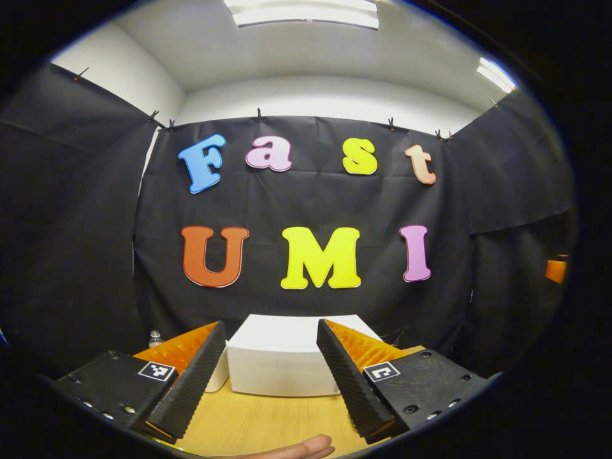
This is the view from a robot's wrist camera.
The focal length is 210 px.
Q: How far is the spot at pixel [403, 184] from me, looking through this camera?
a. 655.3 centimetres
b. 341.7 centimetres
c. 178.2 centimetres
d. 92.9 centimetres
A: d
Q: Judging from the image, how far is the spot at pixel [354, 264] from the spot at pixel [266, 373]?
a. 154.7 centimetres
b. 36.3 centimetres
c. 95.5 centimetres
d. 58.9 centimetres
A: d
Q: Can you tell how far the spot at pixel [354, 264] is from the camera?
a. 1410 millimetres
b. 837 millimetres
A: b
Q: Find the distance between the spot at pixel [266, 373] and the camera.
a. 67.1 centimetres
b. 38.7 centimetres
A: b
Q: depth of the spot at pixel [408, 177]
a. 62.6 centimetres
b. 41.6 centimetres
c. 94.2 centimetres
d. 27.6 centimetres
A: c
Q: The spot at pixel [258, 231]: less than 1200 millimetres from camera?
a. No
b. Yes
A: b
